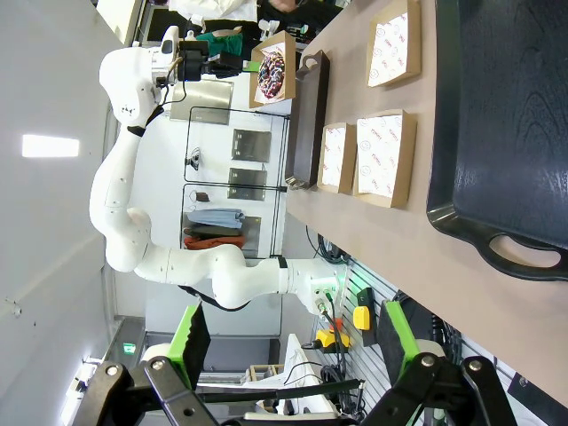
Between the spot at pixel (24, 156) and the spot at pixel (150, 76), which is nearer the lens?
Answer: spot at pixel (150, 76)
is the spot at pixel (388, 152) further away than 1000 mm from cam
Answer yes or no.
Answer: no
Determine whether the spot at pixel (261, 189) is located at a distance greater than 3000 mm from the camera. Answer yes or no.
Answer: yes
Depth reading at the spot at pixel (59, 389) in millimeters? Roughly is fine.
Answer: 2284
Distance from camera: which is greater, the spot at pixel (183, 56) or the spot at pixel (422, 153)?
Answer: spot at pixel (183, 56)
